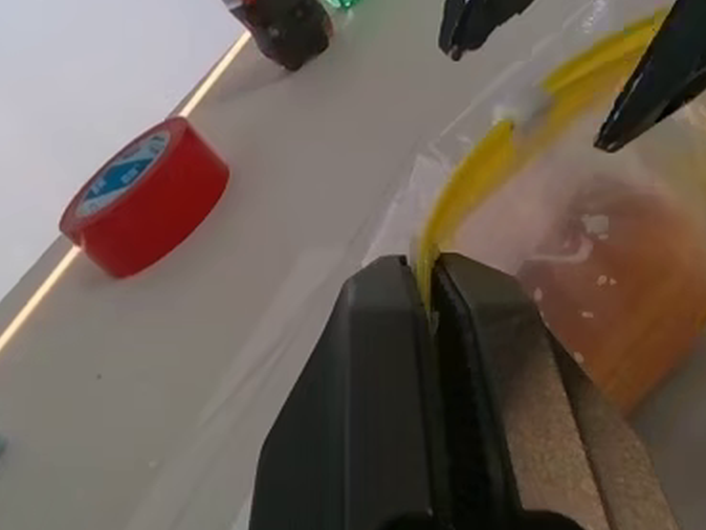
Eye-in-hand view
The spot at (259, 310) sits 33.6cm from the camera.
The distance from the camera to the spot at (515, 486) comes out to 6.2cm.
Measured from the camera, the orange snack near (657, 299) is 16.2cm away.
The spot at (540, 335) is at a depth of 7.6cm.
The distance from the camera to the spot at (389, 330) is 7.7cm.
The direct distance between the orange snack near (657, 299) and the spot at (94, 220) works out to 36.5cm.
